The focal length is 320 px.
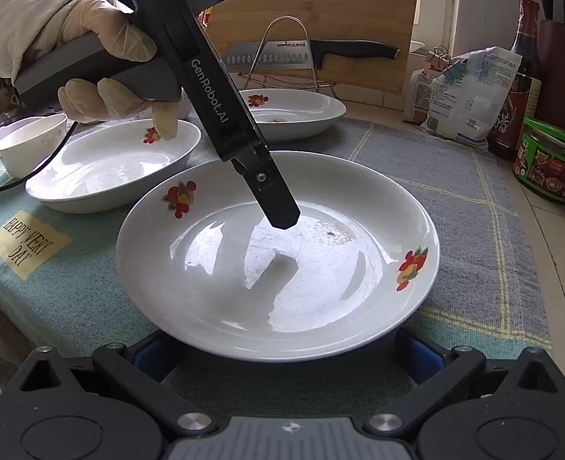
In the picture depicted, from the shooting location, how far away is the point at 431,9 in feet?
1.528

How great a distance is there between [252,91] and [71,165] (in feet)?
0.901

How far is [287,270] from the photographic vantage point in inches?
7.21

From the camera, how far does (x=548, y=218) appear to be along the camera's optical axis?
25.3 cm

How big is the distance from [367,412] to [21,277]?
238 millimetres

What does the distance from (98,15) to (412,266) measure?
221mm

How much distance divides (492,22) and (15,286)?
2.211 ft

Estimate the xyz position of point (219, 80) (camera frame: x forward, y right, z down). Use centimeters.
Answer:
(13.2, -2.8, -6.6)

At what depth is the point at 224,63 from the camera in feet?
1.630

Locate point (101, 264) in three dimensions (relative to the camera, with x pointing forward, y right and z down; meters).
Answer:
(0.191, -0.121, 0.021)

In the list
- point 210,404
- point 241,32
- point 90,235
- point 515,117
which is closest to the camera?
point 210,404

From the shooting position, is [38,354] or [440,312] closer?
[38,354]

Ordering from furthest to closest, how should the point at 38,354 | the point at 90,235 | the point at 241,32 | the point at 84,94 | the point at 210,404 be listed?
1. the point at 241,32
2. the point at 90,235
3. the point at 84,94
4. the point at 210,404
5. the point at 38,354

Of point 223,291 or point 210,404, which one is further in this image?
point 223,291

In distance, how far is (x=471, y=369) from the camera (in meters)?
0.070

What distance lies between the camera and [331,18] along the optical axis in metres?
0.421

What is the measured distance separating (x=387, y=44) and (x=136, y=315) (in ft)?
1.441

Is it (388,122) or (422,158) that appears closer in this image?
(422,158)

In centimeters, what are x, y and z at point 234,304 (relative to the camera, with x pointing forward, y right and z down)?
(15.8, -2.4, 3.7)

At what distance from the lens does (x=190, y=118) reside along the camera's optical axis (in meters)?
0.436

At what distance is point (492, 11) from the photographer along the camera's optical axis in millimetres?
348

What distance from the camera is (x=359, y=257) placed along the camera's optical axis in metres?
0.189

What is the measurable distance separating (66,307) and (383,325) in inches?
6.92
